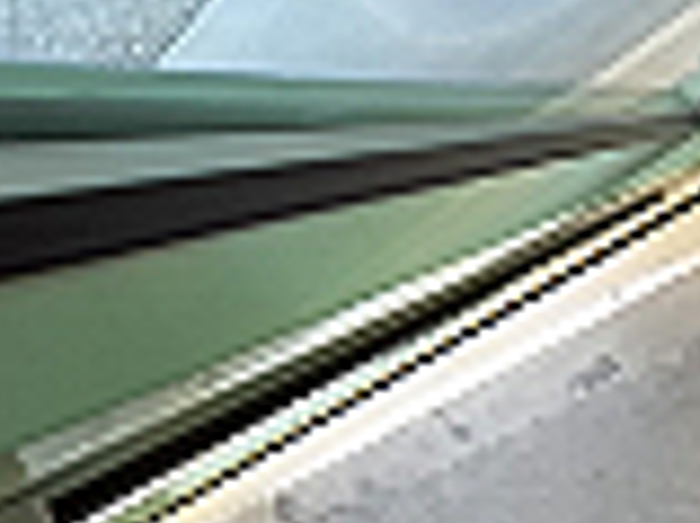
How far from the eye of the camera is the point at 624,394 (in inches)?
39.28

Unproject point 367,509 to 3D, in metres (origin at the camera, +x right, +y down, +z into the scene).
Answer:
(0.023, 0.366, 1.202)

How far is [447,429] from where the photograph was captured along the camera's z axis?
1.115 m

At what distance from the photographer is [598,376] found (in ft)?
3.307

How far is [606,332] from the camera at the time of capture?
99.4 centimetres

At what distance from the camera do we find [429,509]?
1152 millimetres

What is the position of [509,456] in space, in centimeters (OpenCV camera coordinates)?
(20.1, 25.2, 108.0)

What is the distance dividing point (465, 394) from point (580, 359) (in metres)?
0.157

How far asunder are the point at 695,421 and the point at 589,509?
175mm

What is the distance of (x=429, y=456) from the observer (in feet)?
3.729

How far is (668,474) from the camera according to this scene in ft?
3.250

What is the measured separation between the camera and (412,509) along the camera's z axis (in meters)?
1.164

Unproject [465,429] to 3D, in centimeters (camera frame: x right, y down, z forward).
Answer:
(14.8, 22.4, 110.2)

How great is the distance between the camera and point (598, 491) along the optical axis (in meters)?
1.033

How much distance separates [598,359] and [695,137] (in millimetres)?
311
